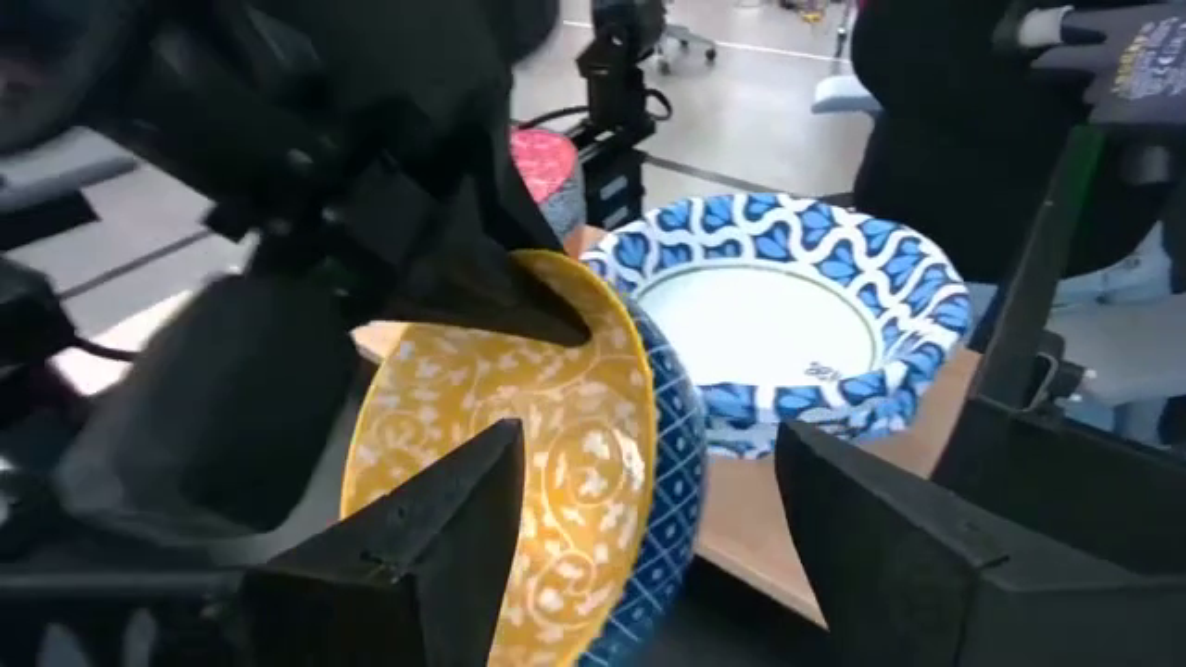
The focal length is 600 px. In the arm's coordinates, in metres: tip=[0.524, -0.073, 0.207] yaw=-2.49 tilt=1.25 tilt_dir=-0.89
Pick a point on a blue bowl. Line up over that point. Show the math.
Blue bowl: at (669, 543)
Where the gripper would land: (662, 553)
Error right in the picture ≈ 0.002 m
Error up in the picture ≈ 0.005 m
Picture right, in the arm's axes = (cos(yaw), sin(yaw)) = (cos(-2.49), sin(-2.49)) = (-0.795, -0.606)
Picture up, in the arm's axes = (-sin(yaw), cos(yaw)) = (0.606, -0.795)
Move = error right × picture right + error up × picture up = 0.002 × (-0.795, -0.606) + 0.005 × (0.606, -0.795) = (0.001, -0.005) m
Target = tip + move = (0.524, -0.073) + (0.001, -0.005) = (0.525, -0.078) m
Distance to move = √(0.001² + (-0.005)²) = 0.005 m
Already lined up (within 0.02 m)? 0.005 < 0.02, so yes
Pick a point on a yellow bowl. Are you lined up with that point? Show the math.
Yellow bowl: at (464, 378)
Where the gripper would land: (662, 553)
Error right in the picture ≈ -0.061 m
Error up in the picture ≈ 0.078 m
Picture right, in the arm's axes = (cos(yaw), sin(yaw)) = (cos(-2.49), sin(-2.49)) = (-0.795, -0.606)
Picture up, in the arm's axes = (-sin(yaw), cos(yaw)) = (0.606, -0.795)
Move = error right × picture right + error up × picture up = -0.061 × (-0.795, -0.606) + 0.078 × (0.606, -0.795) = (0.096, -0.025) m
Target = tip + move = (0.524, -0.073) + (0.096, -0.025) = (0.620, -0.098) m
Distance to move = √(0.096² + (-0.025)²) = 0.099 m
Lined up (within 0.02 m)? 0.099 ≥ 0.02, so no
